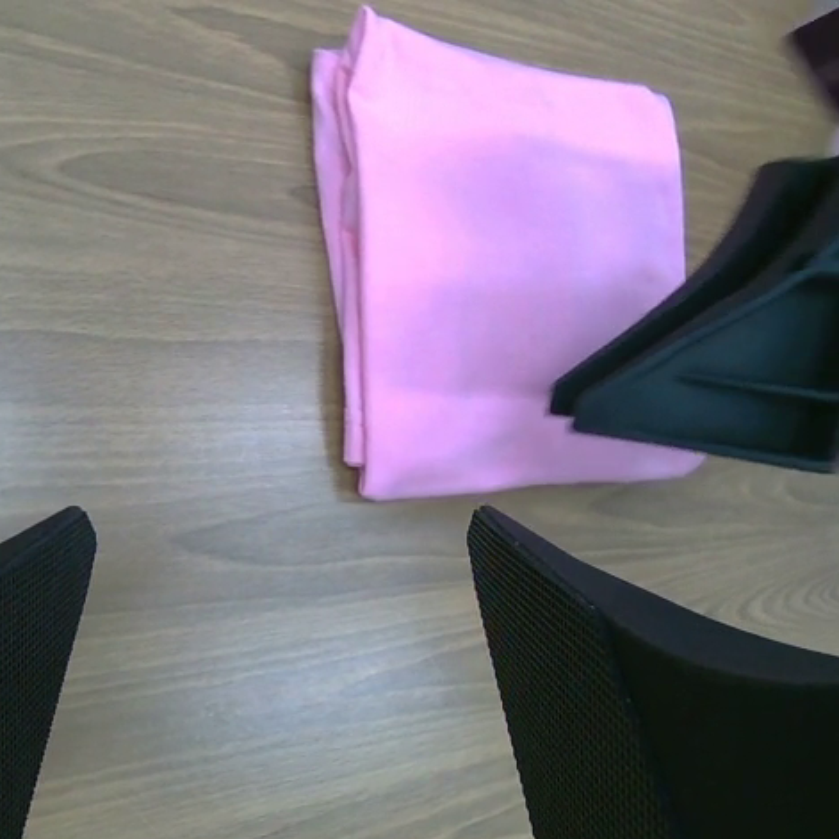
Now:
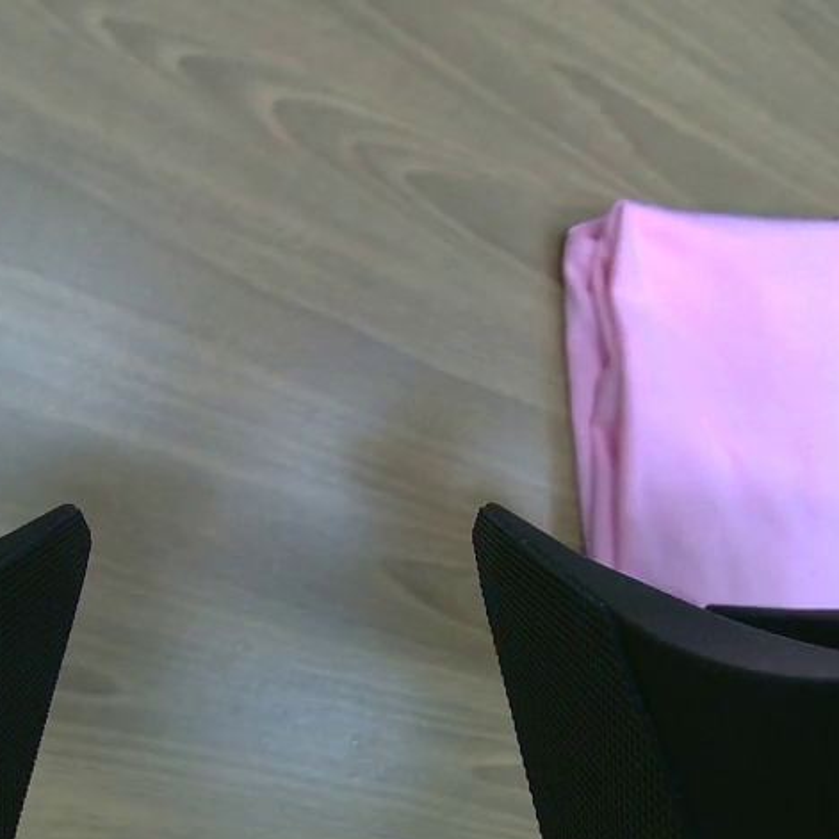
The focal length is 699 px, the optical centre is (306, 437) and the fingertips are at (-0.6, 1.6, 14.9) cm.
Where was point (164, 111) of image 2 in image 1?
out of view
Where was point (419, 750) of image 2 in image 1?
[276, 697]
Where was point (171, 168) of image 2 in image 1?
out of view
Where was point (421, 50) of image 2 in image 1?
[27, 38]
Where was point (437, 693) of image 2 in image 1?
[279, 638]
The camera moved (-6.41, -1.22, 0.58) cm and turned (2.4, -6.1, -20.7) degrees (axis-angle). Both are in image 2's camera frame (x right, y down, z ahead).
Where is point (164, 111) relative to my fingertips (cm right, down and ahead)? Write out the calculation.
Same point in image 1: out of view, so can't triangulate
Depth by eye ≈ 23.9 cm
Right of the camera ≈ -4.9 cm
Down from the camera ≈ -11.3 cm
From the fingertips = (right, down, depth) - fingertips = (-4.9, -11.3, 23.9) - (-0.6, 1.6, 14.9) = (-4.3, -12.9, 9.0) cm
Would closing now pinch that exact spot? no
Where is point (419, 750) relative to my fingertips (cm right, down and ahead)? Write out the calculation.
Same point in image 1: (276, 697)
Lens distortion: small
Without the rotation = (276, 697) rotated by (-2.4, 6.1, 20.7) degrees = (253, 714)
Shift in x = 253 - 419 = -166 px
Pixels from centre = 253 - 306 = -53 px
Depth = (focal length · move right - pixels from centre · move ahead) / shift = (699 · (-6.41) - (-53) · 0.58) / (-166) = (-4480.59 - (-30.74)) / (-166) = -4449.85 / (-166) = 26.8 cm
Right of the camera = (x - centre x) · depth / focal length = (419 - 306) · 26.8 / 699 = 4.3 cm
Down from the camera = (y - centre y) · depth / focal length = (750 - 437) · 26.8 / 699 = 12.0 cm
From the fingertips = (right, down, depth) - fingertips = (4.3, 12.0, 26.8) - (-0.6, 1.6, 14.9) = (4.9, 10.4, 11.9) cm
Would closing now pinch that exact spot? no
